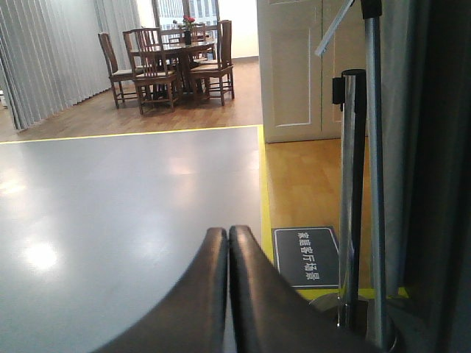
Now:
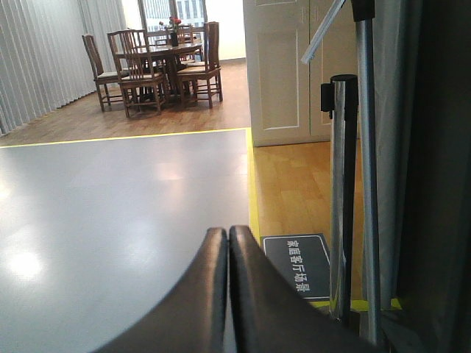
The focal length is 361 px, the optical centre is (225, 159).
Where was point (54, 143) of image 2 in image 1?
[71, 138]
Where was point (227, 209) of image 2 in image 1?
[239, 202]
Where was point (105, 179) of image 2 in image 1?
[121, 172]
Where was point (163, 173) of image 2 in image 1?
[176, 168]
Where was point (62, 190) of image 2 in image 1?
[80, 182]
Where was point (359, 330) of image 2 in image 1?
[366, 316]
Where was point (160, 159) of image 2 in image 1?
[174, 154]
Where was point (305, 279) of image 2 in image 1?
[314, 268]
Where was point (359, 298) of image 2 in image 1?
[367, 286]
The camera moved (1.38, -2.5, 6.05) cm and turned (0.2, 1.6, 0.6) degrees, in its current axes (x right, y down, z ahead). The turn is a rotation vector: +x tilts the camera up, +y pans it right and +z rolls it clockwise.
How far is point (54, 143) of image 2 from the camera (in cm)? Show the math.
Match in image 1: (71, 138)
Lens distortion: small
Without the rotation = (71, 138) rotated by (-0.2, -1.6, -0.6) degrees = (59, 141)
Parallax in x = 59 - 54 = 5 px, too small to triangulate
Depth by eye ≈ 366.8 cm
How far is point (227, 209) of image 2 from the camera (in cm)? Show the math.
Match in image 1: (239, 202)
Lens distortion: small
Without the rotation = (239, 202) rotated by (-0.2, -1.6, -0.6) degrees = (229, 203)
Parallax in y = 203 - 209 = -6 px, too small to triangulate
Depth by eye ≈ 196.9 cm
